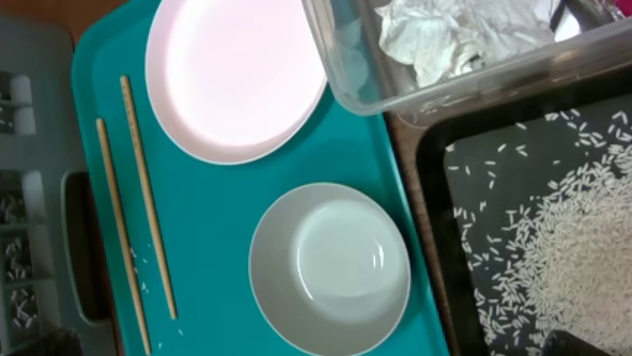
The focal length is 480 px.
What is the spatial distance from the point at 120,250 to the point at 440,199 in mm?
313

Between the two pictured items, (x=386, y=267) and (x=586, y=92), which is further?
(x=386, y=267)

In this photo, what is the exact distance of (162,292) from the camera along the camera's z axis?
44.2 cm

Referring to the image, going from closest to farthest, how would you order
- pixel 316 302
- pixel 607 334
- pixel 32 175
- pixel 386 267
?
pixel 607 334, pixel 386 267, pixel 316 302, pixel 32 175

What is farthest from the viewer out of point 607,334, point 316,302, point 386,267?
point 316,302

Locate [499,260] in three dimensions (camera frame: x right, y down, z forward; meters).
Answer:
(0.121, 0.054, 0.313)

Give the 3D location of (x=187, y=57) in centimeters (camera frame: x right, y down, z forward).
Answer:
(-11.6, -10.9, 42.8)

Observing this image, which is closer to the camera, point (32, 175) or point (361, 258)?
point (361, 258)

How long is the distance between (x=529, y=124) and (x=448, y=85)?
103 millimetres

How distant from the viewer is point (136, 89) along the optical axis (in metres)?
0.462

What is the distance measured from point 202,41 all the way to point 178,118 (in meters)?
0.072

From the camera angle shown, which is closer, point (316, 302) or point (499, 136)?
point (499, 136)

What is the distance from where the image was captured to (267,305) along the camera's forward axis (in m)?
0.360

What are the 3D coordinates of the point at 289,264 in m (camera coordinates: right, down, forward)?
(-0.021, 0.069, 0.377)

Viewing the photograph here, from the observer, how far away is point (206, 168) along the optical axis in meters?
0.421

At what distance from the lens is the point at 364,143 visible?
0.356 m

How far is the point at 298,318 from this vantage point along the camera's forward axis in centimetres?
36.2

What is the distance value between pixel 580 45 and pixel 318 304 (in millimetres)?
249

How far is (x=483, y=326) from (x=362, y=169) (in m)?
0.136

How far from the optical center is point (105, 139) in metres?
0.475

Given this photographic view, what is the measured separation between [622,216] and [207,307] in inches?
12.72

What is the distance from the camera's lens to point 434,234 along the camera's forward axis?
1.070 ft

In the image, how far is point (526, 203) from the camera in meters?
0.306
